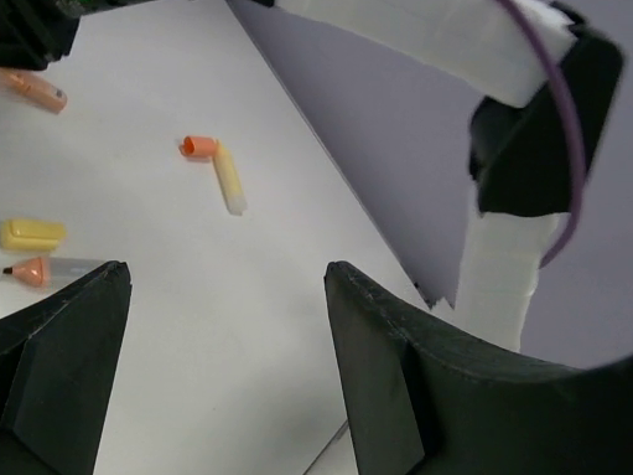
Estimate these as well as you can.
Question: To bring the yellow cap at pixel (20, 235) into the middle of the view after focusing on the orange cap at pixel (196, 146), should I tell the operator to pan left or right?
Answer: Left.

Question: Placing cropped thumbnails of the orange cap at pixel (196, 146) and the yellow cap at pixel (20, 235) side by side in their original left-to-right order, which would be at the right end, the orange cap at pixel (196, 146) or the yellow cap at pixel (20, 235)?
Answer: The orange cap.

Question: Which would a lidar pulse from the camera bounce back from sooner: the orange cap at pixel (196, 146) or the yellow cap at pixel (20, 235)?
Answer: The yellow cap.

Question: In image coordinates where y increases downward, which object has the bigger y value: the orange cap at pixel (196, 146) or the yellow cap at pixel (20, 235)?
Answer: The yellow cap.

